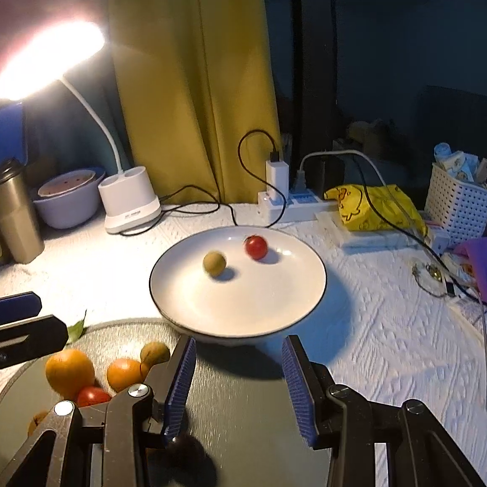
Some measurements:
Keeping the small yellow-green fruit near [215, 263] where it is, which way must the white basket near [457, 214] be moved to reach it, right or left?
A: left B: right
A: left
Is the white plate near [257, 299] too wide to fit in the gripper, which opens to 0.3 metres?
A: No B: Yes
A: No
Someone wants to drag the white basket near [457, 214] to the white plate near [257, 299]. Do they drag it right or left in the picture?
A: right B: left
B: left
